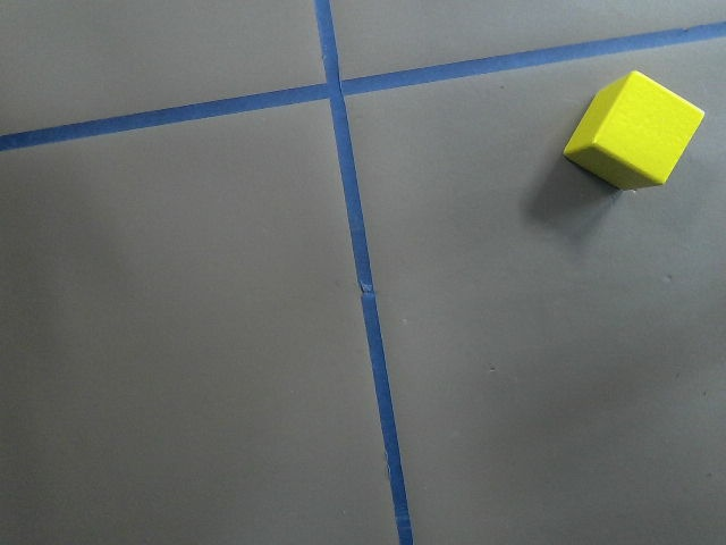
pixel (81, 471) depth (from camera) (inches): 14.4
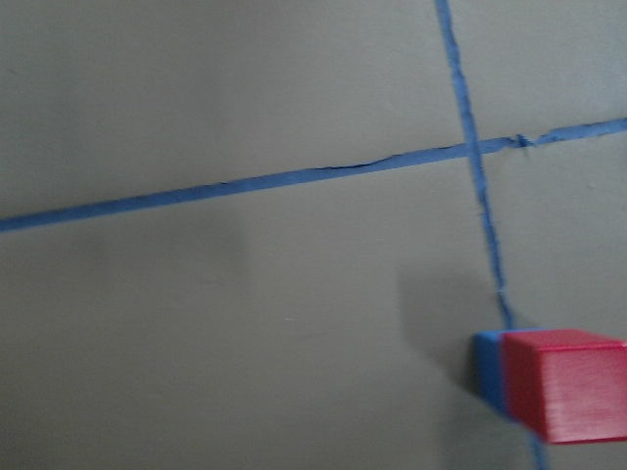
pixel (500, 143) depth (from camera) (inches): 13.0
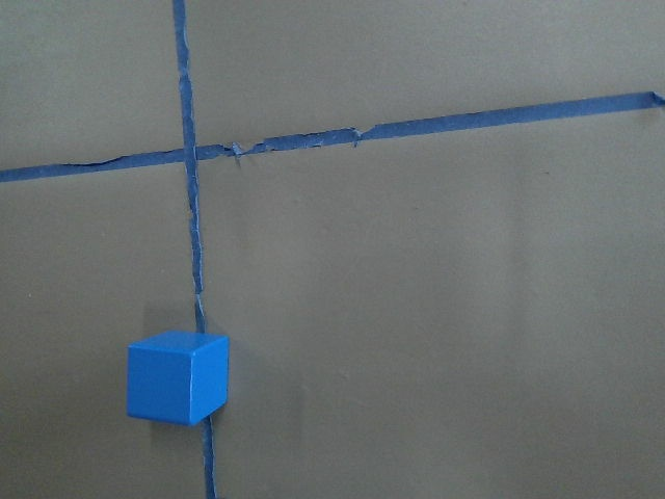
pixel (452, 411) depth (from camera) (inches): 12.4
